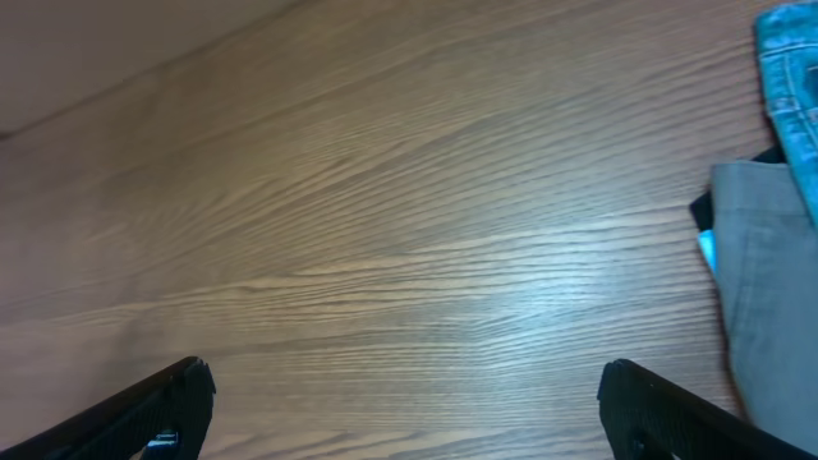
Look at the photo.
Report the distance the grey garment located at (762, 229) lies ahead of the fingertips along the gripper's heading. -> 17.9cm.
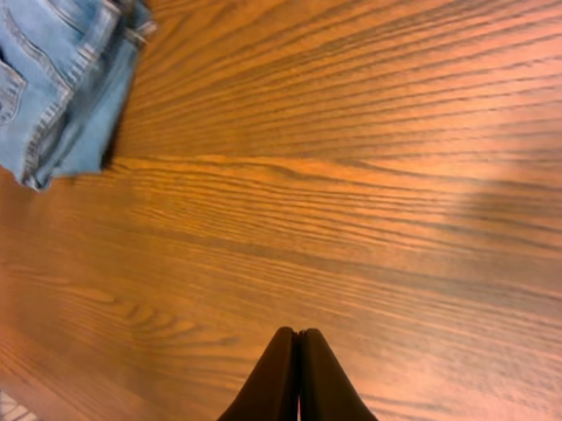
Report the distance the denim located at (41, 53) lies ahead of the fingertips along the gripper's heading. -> 32.7cm.
